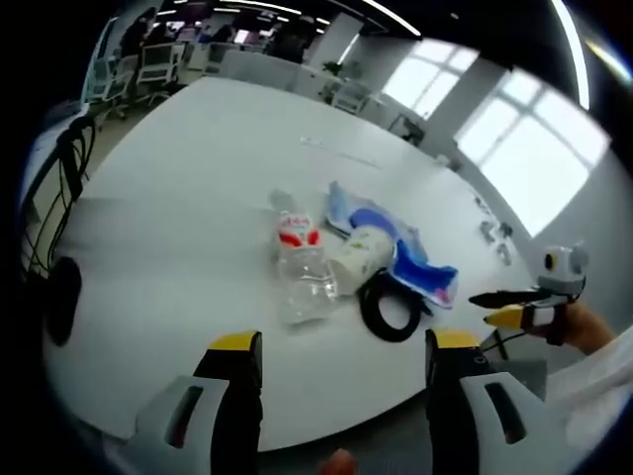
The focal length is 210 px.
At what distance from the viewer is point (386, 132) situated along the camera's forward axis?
1.10 meters

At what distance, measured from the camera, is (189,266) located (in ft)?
0.63

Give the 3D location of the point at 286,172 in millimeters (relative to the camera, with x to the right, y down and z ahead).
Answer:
(-100, -138, 381)

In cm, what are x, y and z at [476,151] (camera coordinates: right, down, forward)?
(178.8, -119.6, 210.3)

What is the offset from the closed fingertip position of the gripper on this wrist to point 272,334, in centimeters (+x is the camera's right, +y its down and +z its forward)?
(-6.6, 4.4, 7.3)

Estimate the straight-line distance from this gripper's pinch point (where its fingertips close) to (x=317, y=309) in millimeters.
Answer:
118

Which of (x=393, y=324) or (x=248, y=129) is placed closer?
(x=393, y=324)

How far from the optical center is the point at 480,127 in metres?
1.98

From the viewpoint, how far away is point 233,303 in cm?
19.7

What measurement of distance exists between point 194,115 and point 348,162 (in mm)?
445

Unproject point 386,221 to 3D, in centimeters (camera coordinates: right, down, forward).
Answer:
(9.7, -4.6, 41.5)

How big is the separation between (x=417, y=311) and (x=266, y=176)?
1.119ft

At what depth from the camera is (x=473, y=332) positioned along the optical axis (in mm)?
359

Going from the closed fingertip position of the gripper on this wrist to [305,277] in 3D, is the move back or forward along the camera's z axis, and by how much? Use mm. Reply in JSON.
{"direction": "forward", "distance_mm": 99}

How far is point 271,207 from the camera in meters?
0.31

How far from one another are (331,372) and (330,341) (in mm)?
37

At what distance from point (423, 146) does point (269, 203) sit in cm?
152.5

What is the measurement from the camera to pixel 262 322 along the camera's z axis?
0.20 m

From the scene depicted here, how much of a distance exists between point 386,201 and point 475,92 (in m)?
3.08

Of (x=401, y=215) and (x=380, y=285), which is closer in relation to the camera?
(x=380, y=285)

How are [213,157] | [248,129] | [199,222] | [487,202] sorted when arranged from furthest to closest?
[487,202] > [248,129] > [213,157] > [199,222]

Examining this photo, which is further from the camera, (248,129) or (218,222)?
(248,129)

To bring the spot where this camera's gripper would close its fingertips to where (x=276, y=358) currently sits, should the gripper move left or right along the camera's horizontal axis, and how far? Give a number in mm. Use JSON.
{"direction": "left", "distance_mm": 60}

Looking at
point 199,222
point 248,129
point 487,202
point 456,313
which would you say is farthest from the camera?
point 487,202

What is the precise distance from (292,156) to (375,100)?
10.371ft

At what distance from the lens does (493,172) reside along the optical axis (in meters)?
1.94

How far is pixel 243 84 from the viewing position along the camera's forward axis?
2.164 ft
